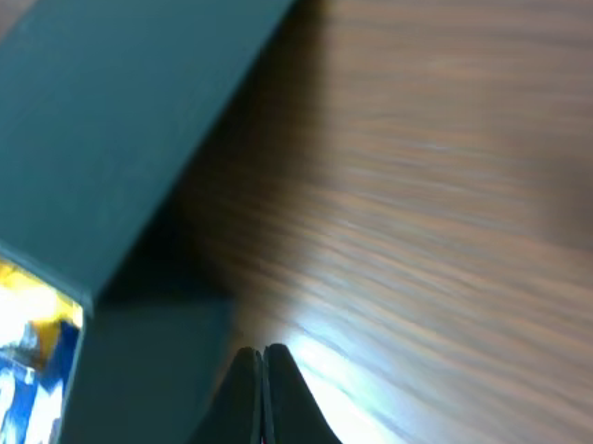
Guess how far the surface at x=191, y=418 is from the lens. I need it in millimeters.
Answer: 204 millimeters.
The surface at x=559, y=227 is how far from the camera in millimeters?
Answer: 153 millimeters.
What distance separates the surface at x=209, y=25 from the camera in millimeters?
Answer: 193 millimeters.
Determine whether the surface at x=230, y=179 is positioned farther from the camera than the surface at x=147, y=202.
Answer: Yep.
